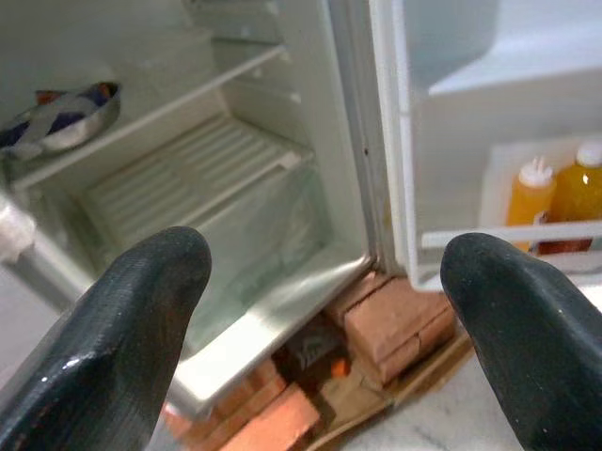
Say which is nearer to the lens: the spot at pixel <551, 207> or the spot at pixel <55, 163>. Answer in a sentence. The spot at pixel <55, 163> is closer.
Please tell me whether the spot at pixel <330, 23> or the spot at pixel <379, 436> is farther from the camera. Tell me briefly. The spot at pixel <379, 436>, I'd say.
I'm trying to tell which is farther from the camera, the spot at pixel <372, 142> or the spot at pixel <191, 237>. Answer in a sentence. The spot at pixel <372, 142> is the farther one.
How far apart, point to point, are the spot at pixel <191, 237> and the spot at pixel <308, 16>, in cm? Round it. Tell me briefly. Just about 47 cm.
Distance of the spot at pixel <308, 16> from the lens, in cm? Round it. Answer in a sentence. It's roughly 48 cm from the lens.
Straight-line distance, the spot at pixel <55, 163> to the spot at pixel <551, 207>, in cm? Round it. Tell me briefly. Estimated: 63 cm.
